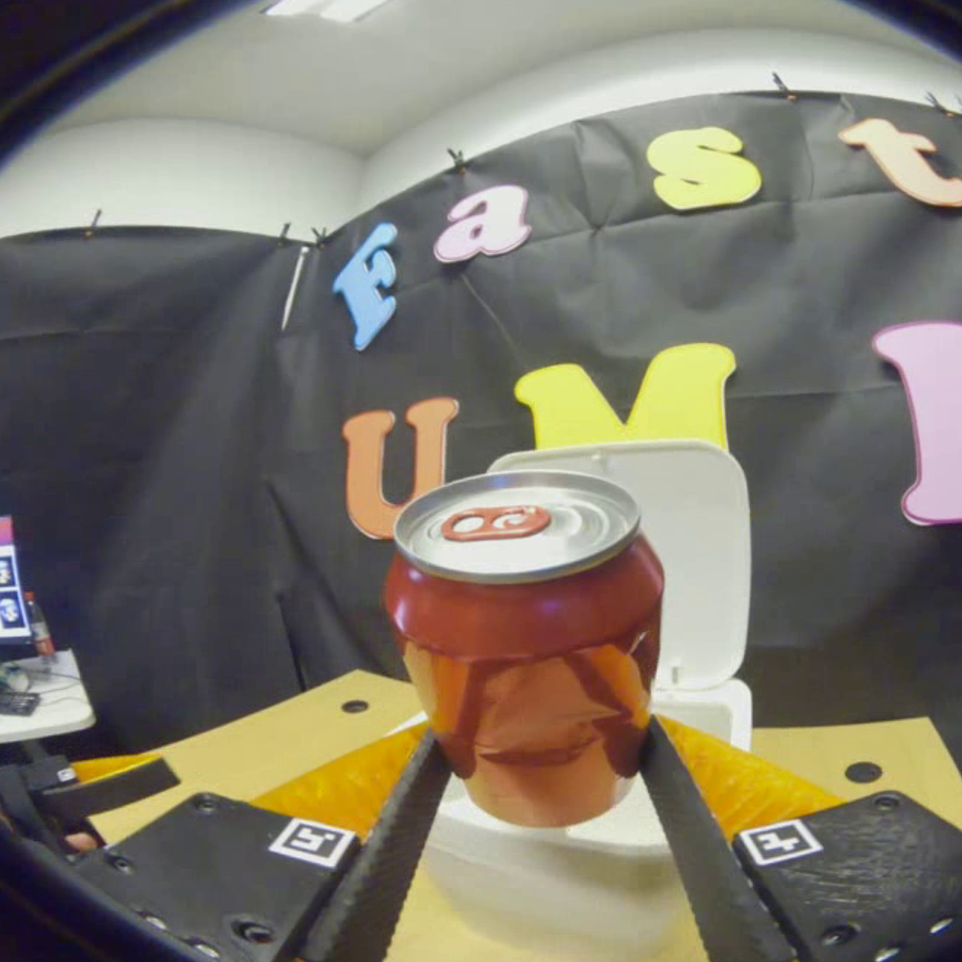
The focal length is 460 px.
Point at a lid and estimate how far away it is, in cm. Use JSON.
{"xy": [509, 528], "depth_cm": 9.9}
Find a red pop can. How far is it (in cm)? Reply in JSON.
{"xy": [522, 589], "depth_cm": 8.6}
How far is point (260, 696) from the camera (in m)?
0.97
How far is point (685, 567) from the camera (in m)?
0.29
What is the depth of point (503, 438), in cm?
75.9
